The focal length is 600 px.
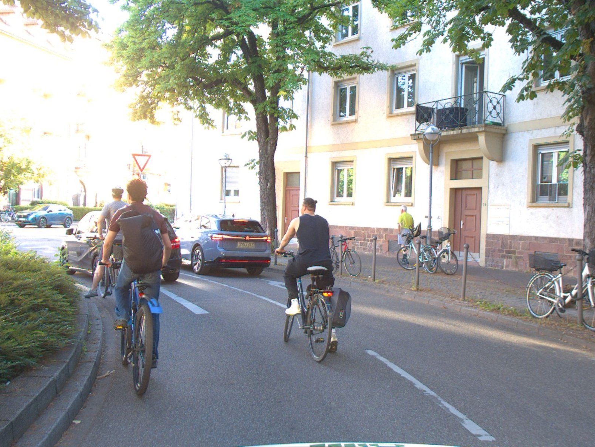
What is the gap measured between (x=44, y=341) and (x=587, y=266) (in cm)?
725

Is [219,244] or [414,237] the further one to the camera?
[414,237]

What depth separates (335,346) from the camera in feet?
21.2

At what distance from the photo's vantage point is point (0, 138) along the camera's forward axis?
47625mm

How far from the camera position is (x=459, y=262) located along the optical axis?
15673mm

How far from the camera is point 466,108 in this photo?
772 inches

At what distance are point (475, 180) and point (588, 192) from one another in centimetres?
777

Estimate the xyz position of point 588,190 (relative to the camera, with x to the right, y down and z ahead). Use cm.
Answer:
(522, -57, 1055)

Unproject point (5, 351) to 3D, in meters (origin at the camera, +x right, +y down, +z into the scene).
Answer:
(-2.27, 0.94, 4.79)

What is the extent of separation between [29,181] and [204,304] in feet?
143

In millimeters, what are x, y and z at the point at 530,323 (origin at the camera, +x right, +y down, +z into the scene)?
(3559, 1449, 9029)

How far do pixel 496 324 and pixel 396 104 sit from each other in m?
13.6

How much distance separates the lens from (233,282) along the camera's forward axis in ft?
46.3

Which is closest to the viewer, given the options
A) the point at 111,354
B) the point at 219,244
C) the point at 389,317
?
the point at 111,354

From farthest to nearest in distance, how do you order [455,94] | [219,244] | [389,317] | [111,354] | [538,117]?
[455,94] → [538,117] → [219,244] → [389,317] → [111,354]

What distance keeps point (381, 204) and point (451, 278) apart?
7.61 meters

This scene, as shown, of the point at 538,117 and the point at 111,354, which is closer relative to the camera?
the point at 111,354

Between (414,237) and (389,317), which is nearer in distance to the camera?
(389,317)

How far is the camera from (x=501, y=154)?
1730cm

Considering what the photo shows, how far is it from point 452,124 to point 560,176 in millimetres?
3647

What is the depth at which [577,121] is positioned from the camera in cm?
1082

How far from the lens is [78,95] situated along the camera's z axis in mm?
64058

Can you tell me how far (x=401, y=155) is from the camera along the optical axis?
2107cm
